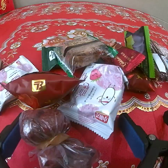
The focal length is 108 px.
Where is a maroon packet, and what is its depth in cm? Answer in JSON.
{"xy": [39, 88], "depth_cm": 8.4}
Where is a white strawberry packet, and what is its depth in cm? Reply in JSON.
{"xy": [97, 95], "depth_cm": 9.3}
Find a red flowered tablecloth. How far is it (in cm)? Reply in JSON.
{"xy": [136, 14], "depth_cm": 37.6}
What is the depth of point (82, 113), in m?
0.094
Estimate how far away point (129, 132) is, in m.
0.081
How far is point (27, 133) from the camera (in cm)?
6.8
